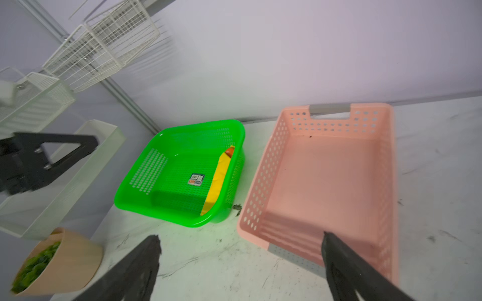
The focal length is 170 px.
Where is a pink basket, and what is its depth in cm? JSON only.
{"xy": [271, 166], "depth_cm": 38.4}
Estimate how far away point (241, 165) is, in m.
0.43
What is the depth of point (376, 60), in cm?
36.5
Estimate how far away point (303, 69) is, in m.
0.42
